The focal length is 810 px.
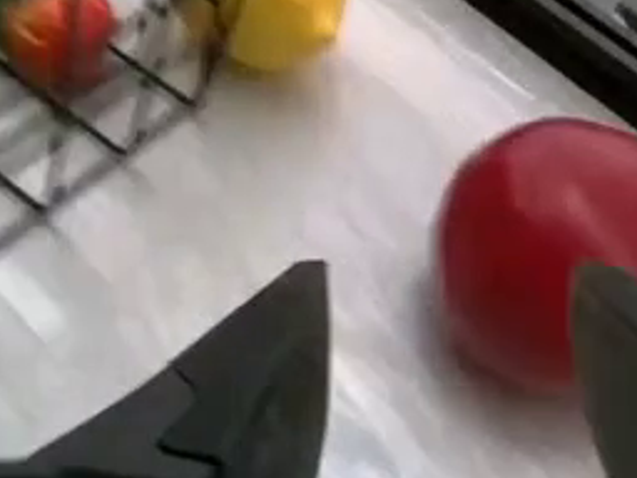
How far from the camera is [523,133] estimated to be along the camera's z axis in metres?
0.213

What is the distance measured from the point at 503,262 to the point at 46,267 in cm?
12.2

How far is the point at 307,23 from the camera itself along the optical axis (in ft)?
0.839

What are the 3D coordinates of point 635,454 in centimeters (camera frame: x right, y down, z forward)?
(3.4, 2.3, 8.7)

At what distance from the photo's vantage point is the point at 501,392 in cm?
22.0

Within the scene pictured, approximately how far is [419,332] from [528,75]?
12.3 centimetres

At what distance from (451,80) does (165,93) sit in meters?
0.102

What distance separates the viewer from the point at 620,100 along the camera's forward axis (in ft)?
0.948

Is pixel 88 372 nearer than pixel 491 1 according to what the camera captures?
Yes

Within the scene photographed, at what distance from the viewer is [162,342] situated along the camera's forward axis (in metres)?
0.217

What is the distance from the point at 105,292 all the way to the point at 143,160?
4.8cm

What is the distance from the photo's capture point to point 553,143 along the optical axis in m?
0.207

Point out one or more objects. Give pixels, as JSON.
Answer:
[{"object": "round red fruit", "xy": [571, 250]}]

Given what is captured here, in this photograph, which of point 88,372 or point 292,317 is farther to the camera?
point 88,372

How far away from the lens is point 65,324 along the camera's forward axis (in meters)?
0.217

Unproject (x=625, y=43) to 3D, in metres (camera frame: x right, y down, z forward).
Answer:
(0.116, -0.073, 0.295)

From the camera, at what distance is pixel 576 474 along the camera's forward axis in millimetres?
209

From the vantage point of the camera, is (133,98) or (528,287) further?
(133,98)
